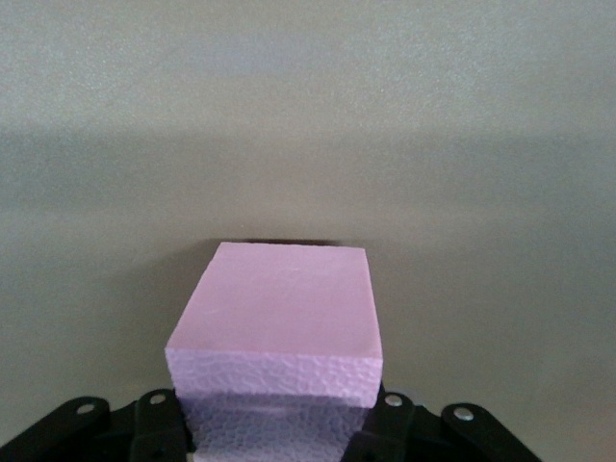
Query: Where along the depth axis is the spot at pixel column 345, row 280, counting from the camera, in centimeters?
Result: roughly 12.7cm
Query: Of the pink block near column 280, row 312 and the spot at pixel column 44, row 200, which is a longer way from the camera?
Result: the spot at pixel column 44, row 200
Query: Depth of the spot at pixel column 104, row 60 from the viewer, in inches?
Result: roughly 5.5in
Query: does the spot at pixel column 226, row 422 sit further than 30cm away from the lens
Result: no
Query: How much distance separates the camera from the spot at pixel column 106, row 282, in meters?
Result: roughly 0.164m
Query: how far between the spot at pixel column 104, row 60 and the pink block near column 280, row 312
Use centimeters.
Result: roughly 11.6cm
